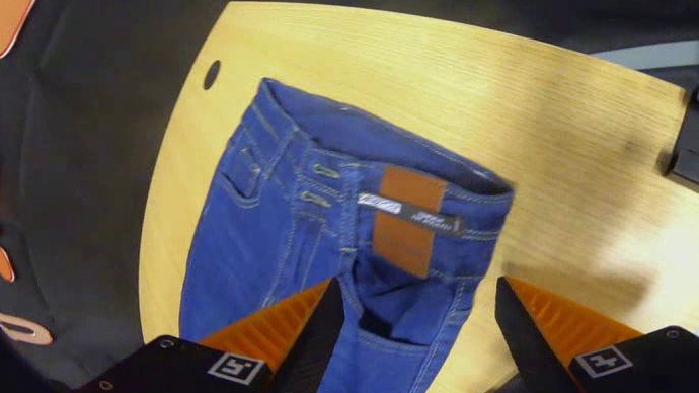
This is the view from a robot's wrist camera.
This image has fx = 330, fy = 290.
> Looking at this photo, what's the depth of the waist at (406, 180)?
roughly 169 mm
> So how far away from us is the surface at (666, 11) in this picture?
roughly 338 mm
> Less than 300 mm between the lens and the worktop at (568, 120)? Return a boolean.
true
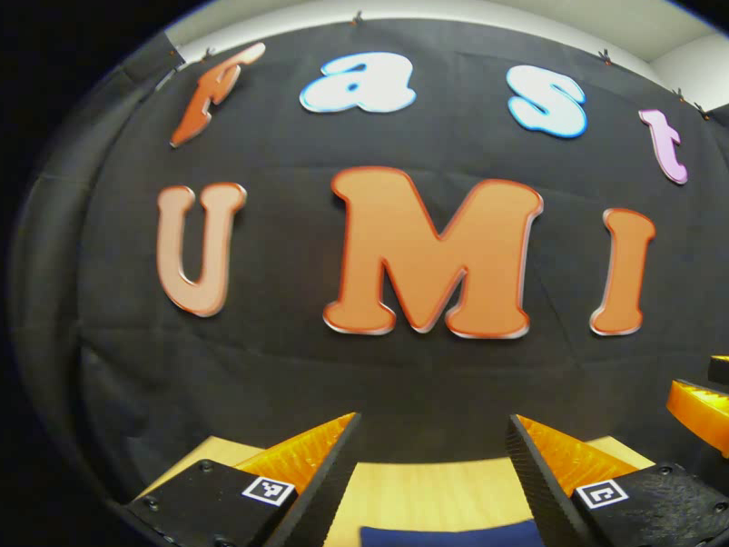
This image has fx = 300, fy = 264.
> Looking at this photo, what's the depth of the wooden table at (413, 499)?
roughly 384 mm
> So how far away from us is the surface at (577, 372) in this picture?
roughly 443 mm
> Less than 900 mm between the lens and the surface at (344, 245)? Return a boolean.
true
